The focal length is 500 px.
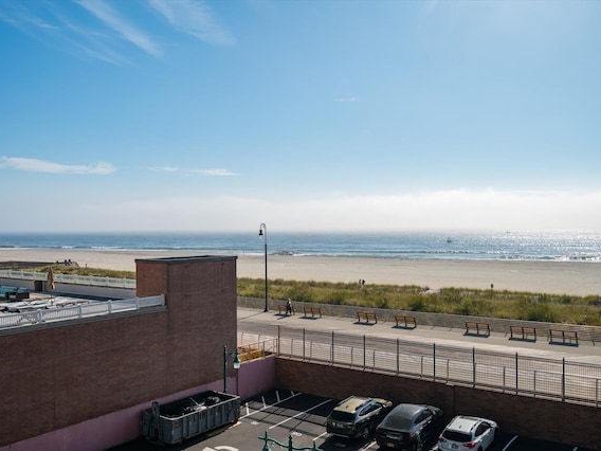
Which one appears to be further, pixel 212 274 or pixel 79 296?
pixel 79 296

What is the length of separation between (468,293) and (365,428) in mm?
35784

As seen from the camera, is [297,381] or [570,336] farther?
[570,336]

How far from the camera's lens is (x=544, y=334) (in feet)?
103

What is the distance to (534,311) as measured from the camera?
118 ft

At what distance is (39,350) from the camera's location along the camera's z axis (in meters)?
17.2

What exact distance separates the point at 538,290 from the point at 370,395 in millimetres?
48650

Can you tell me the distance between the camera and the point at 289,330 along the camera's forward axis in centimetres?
3201

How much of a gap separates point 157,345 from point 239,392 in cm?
545

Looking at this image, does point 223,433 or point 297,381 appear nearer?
point 223,433

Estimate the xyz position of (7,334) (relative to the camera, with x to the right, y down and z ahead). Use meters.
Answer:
(-9.41, 3.50, 16.37)

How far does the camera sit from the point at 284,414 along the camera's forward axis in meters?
22.4

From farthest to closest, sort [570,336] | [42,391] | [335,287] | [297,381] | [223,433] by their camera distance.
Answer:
[335,287] > [570,336] > [297,381] > [223,433] > [42,391]

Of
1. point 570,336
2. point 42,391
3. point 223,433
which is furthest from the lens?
point 570,336

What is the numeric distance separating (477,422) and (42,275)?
2792 centimetres

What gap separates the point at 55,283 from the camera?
101ft

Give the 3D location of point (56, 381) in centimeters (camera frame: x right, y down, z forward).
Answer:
(-844, 541, 1759)

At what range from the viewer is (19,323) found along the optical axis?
55.7 ft

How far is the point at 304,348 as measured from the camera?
25.6 m

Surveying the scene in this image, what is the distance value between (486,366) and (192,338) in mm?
13174

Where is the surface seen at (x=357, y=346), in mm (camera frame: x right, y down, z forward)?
(3093, 6627, 27517)

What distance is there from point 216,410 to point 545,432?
12933 mm

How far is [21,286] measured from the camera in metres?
32.2
